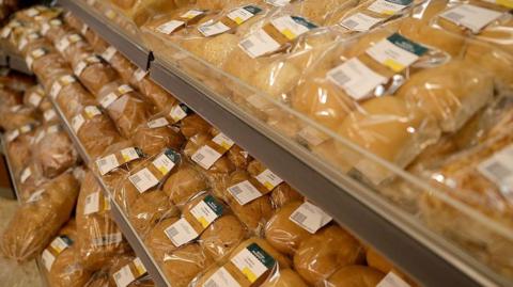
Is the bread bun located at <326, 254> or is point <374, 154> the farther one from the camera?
the bread bun located at <326, 254>

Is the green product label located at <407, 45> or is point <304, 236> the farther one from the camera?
point <304, 236>

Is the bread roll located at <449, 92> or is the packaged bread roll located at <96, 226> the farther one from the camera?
the packaged bread roll

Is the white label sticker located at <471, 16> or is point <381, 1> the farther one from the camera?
point <381, 1>

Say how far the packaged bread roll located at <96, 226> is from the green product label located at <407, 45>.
roughly 72.0 centimetres

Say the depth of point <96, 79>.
roughly 123.8 centimetres

